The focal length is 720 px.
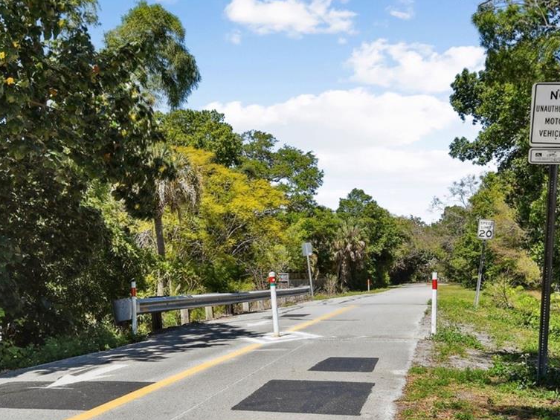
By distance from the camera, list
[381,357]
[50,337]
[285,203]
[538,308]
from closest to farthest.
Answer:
[381,357] < [50,337] < [538,308] < [285,203]

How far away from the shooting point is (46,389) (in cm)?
831

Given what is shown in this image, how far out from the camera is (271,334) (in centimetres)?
1556

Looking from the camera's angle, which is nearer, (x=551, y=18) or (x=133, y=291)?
(x=551, y=18)

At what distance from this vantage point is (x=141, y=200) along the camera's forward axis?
48.9 feet

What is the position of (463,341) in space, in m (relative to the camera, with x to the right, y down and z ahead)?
(3.29, 2.41, 13.42)

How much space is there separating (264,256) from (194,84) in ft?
29.4

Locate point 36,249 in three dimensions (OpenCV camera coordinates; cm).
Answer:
(-508, 81, 1449)

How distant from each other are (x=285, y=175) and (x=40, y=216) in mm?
47771

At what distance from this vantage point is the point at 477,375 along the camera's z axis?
9208 mm

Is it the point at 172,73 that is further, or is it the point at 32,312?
the point at 172,73

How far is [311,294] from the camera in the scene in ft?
128

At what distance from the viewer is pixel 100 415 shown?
6.71 metres

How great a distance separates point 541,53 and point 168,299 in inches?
378

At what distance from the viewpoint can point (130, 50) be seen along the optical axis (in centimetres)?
1279

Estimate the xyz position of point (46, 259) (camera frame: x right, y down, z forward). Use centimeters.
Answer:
(-500, 104, 1486)

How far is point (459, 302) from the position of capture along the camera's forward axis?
2948cm

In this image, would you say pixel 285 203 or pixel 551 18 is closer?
pixel 551 18

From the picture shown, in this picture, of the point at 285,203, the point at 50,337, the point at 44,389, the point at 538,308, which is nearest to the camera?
the point at 44,389

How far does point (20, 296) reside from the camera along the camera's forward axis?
13.8 meters

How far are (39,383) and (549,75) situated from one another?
12.0 metres

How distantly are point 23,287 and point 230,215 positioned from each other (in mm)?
19286

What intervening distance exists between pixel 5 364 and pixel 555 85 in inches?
337
